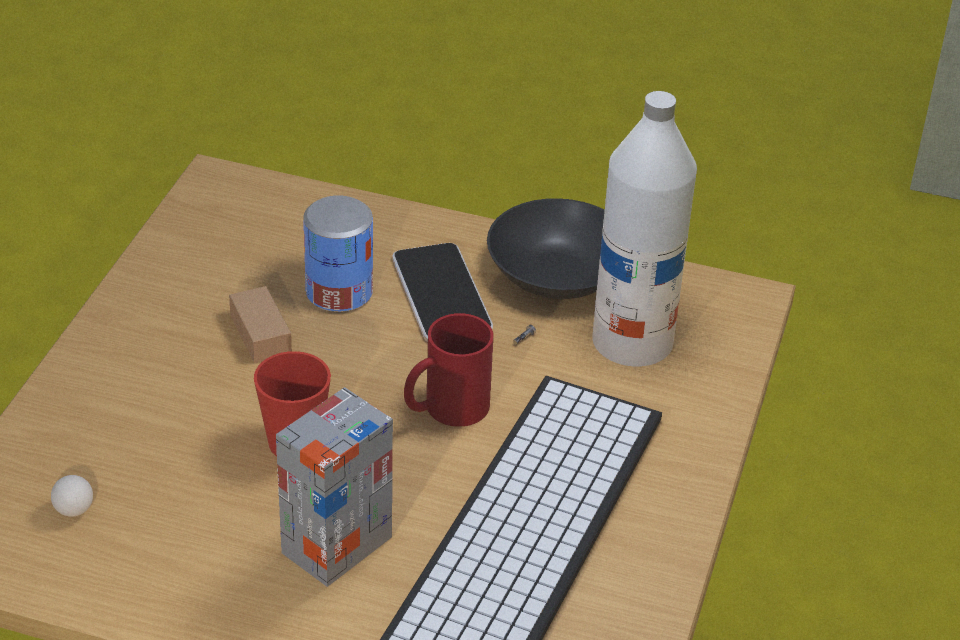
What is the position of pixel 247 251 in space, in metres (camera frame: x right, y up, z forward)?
(-0.264, 0.078, 2.145)

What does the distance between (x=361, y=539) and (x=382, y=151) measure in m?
2.137

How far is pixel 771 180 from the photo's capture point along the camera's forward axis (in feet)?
12.495

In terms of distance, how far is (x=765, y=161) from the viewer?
3.858 m

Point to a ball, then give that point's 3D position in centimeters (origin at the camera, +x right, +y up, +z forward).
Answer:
(72, 495), at (-38.7, -16.7, 179.8)

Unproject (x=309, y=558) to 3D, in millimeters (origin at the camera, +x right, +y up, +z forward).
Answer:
(-159, -222, 1763)

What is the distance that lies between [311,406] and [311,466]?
16.7cm

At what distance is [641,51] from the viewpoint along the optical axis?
4159 millimetres

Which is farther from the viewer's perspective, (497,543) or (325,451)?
(497,543)

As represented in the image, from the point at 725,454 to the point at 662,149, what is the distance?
31.8 centimetres

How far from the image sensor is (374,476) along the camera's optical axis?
1.738 meters

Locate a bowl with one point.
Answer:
[549,246]

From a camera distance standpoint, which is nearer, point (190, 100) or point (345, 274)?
point (345, 274)

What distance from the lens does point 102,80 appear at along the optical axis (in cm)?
399.8

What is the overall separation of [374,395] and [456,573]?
27.4cm

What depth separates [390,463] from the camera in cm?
174.9

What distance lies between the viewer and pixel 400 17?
166.60 inches

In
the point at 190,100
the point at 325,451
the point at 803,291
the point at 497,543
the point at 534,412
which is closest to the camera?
the point at 325,451

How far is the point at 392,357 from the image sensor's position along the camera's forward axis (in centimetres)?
201.6
